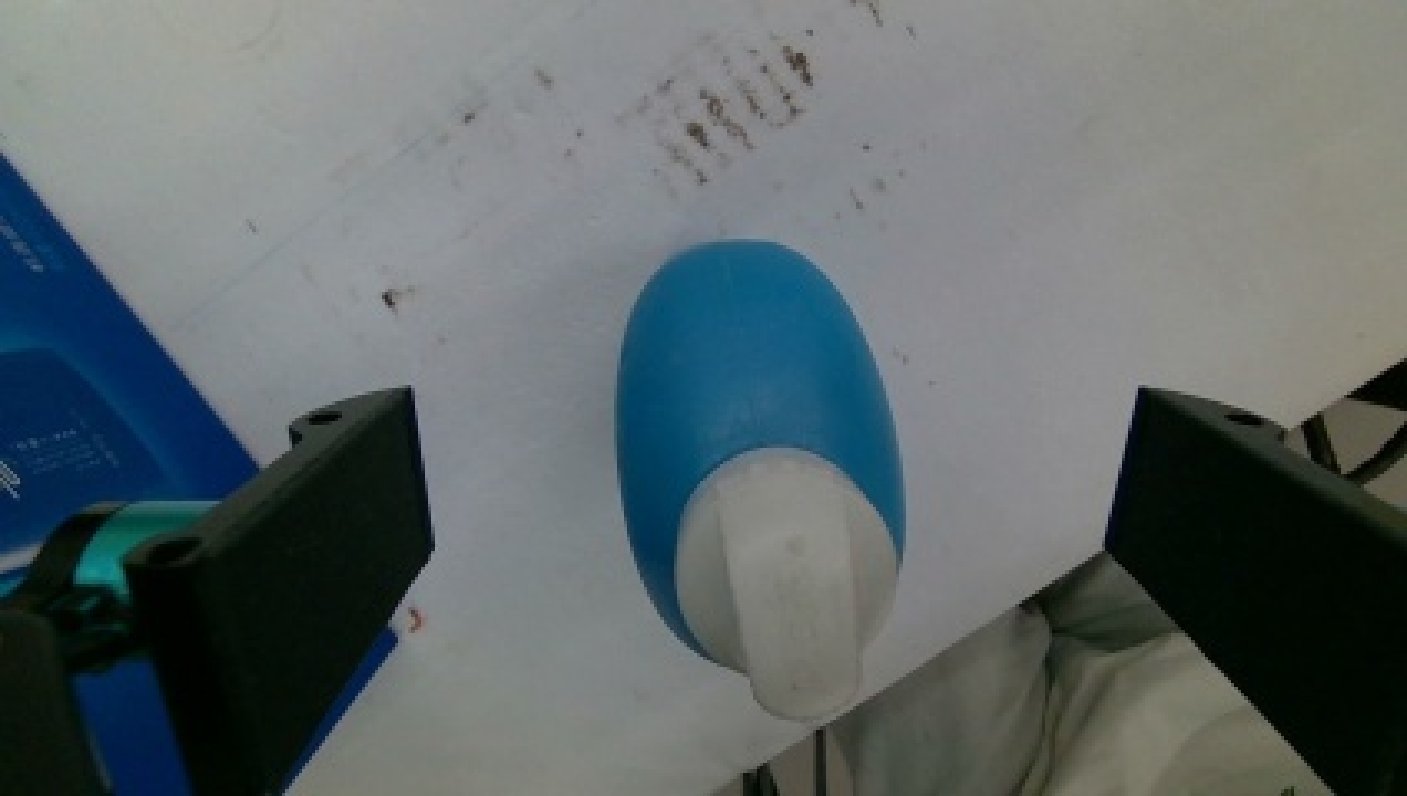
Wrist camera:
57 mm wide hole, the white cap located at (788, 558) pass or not yep
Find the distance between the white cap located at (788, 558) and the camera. approximately 0.10 m
